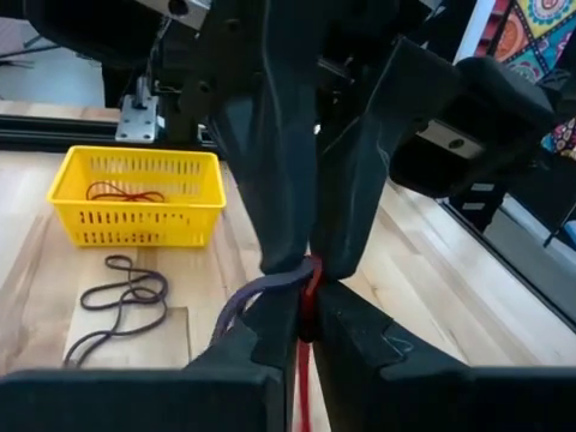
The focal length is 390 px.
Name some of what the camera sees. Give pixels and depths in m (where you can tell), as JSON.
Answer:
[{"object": "yellow basket", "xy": [139, 222], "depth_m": 0.346}, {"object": "red rubber band", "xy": [304, 352]}]

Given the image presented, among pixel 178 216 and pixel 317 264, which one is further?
pixel 178 216

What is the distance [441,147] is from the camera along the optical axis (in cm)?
18.4

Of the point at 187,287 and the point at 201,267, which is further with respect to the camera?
the point at 201,267

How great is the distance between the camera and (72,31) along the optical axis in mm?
133

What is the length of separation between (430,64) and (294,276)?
0.083 m

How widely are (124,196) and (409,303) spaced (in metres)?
0.318

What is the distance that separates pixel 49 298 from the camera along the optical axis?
0.971 ft

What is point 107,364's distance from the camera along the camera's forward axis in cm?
25.9

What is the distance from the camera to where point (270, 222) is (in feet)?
0.331

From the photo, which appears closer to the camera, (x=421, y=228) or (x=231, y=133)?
(x=231, y=133)

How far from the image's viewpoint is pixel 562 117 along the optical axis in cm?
68.2

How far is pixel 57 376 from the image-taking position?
0.110 feet

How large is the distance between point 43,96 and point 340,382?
10.370 feet

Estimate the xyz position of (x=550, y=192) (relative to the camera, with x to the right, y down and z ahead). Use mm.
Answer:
(1530, -136, 2333)

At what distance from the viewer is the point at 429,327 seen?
35.2 centimetres

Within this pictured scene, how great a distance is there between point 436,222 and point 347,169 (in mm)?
444

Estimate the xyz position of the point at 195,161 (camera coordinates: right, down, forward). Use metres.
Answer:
(-0.105, -0.061, 0.434)
